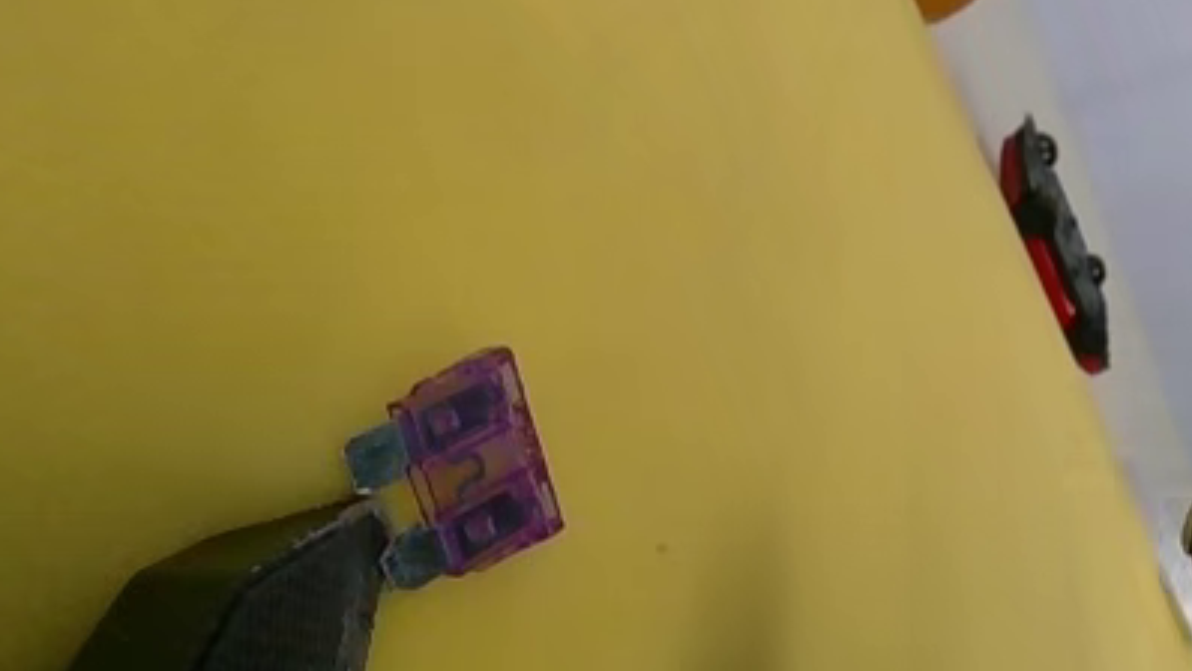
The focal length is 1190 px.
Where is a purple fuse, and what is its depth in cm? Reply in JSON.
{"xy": [468, 465], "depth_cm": 10.2}
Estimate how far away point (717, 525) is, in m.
0.150
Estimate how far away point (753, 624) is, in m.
0.154
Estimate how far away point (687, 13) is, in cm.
18.1
